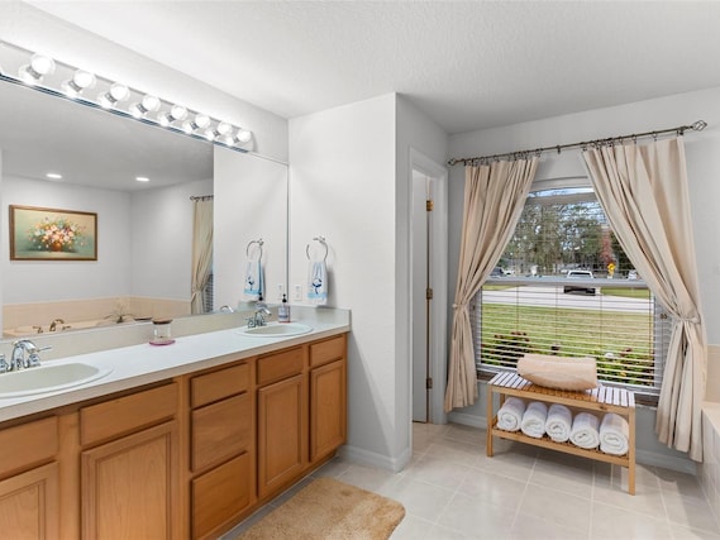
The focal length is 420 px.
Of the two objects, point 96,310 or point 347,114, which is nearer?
point 96,310

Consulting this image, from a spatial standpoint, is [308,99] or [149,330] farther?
[308,99]

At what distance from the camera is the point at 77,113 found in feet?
6.53

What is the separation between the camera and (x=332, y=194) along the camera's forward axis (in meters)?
2.92

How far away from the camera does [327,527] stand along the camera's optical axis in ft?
6.89

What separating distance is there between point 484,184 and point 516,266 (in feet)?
2.31

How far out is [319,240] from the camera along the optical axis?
297cm

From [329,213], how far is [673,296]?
227 centimetres

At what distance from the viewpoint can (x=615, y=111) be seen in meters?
2.92

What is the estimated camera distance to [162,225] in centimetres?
239

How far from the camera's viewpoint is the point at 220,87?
2.57 meters

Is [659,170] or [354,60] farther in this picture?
[659,170]

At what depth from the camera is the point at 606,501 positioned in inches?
93.6

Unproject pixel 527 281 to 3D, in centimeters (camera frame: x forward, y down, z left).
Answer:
(330, 9, -131)

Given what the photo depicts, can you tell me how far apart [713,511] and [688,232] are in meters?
1.57

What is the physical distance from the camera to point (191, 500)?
183 cm

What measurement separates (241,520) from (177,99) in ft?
7.58

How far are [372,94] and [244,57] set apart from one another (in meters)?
0.84

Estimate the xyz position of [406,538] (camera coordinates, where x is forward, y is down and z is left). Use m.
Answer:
(2.05, 1.32, -0.23)

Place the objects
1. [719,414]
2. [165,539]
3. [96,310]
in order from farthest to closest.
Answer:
[719,414], [96,310], [165,539]

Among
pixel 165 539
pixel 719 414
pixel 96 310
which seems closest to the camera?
pixel 165 539

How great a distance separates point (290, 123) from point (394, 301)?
1.56 m

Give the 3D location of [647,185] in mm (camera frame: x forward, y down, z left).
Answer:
(2702, -543, -1838)
